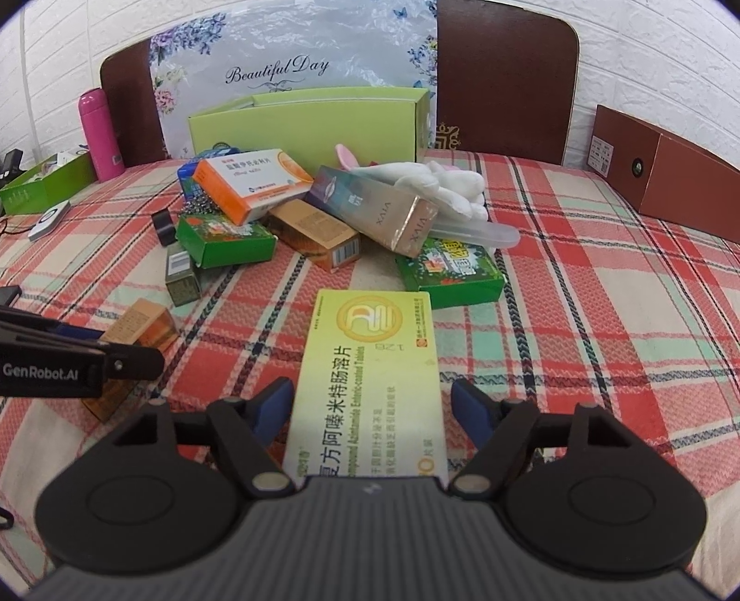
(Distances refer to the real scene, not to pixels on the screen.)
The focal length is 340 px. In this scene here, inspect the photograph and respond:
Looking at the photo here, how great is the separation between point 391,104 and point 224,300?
231 mm

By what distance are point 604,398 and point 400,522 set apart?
0.17 meters

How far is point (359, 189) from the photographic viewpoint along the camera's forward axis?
249 millimetres

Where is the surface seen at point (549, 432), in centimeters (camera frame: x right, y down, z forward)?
(4.9, 3.6, 7.9)

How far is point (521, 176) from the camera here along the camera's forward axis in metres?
0.38

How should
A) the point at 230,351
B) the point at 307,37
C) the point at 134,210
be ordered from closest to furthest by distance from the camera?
1. the point at 230,351
2. the point at 134,210
3. the point at 307,37

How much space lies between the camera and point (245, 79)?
0.43m

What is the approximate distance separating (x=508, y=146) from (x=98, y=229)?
583 mm

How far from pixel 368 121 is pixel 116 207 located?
0.36 m

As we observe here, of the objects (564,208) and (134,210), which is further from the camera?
(134,210)

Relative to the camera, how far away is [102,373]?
104mm

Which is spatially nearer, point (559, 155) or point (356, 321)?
point (356, 321)

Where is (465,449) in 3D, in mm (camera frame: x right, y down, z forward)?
(41, 65, 135)

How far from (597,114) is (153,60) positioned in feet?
2.43

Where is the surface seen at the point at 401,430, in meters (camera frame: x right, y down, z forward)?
(0.011, 0.049, 0.122)

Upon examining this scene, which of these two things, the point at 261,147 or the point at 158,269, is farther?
the point at 261,147

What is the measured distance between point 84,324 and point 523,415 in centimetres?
29.7

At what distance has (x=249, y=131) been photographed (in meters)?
0.33

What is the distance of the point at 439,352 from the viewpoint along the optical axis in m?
0.19

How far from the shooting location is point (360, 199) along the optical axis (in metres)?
0.25

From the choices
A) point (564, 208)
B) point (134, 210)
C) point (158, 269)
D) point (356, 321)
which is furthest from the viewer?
point (134, 210)

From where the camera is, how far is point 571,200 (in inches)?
13.36

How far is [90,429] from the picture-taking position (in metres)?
0.14
